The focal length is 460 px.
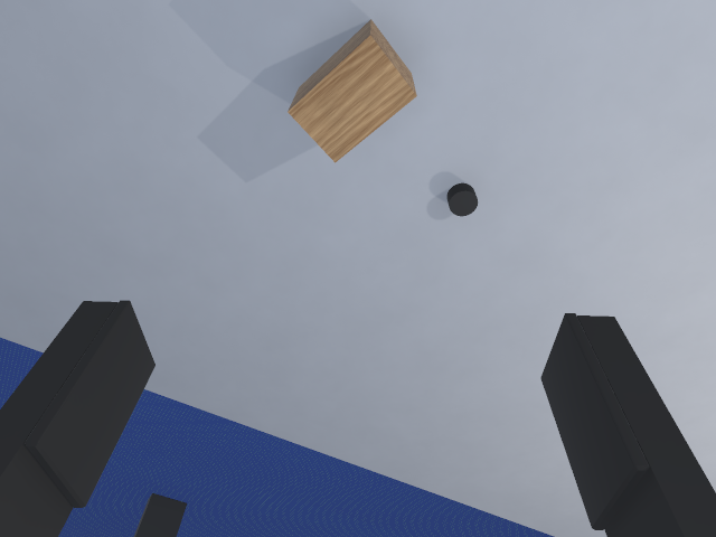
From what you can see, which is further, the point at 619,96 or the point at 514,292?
the point at 514,292

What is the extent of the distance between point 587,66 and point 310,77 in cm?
24.4

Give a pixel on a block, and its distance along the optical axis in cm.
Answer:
(352,93), 36.0 cm

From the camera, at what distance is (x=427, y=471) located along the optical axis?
80.5cm

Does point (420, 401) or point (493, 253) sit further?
point (420, 401)

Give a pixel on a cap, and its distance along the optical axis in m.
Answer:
(462, 199), 0.469 m

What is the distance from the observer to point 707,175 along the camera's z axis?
1.523 feet

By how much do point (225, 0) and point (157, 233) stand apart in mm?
259

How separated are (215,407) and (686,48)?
0.72 metres

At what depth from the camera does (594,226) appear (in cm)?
50.4

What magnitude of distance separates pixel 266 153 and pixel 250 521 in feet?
7.97

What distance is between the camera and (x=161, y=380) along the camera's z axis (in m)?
0.68

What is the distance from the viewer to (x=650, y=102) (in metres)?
0.42

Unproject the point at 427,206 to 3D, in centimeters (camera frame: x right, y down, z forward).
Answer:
(7.5, -6.6, 49.5)

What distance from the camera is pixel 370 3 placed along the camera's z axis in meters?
0.38

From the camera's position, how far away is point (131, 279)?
0.57 m

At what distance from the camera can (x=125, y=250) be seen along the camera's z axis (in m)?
0.54

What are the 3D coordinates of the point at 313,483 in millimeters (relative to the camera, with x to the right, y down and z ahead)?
(-204, 994, 2141)

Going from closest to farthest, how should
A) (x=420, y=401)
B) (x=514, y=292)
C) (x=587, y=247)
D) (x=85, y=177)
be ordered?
(x=85, y=177) < (x=587, y=247) < (x=514, y=292) < (x=420, y=401)
